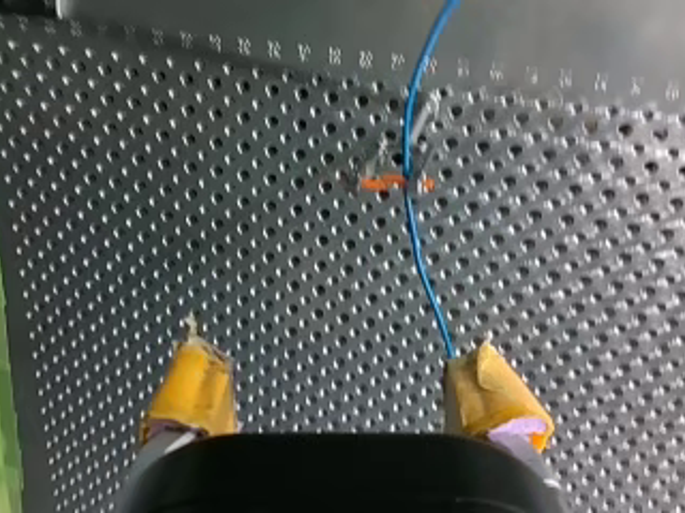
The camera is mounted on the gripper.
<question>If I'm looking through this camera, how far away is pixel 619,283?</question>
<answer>43.4 cm</answer>
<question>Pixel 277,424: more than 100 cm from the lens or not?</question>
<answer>No</answer>
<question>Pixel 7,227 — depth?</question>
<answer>51.6 cm</answer>
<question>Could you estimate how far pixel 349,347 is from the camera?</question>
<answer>49.4 cm</answer>
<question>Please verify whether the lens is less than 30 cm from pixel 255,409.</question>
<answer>No</answer>
